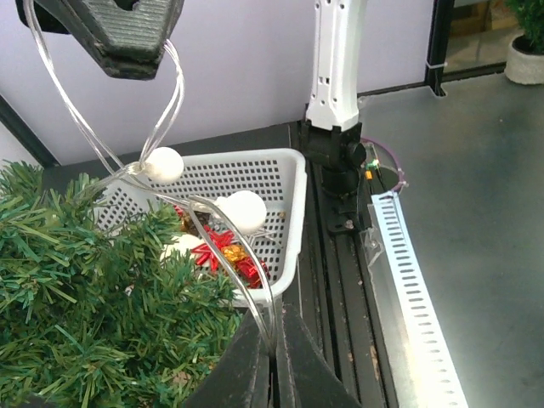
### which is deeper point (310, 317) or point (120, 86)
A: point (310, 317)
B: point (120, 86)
B: point (120, 86)

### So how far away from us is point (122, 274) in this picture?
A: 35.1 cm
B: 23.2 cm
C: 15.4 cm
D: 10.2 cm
B: 23.2 cm

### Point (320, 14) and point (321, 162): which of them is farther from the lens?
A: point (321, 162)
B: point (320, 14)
A: point (321, 162)

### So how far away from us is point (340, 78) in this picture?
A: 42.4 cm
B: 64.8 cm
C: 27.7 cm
A: 42.4 cm

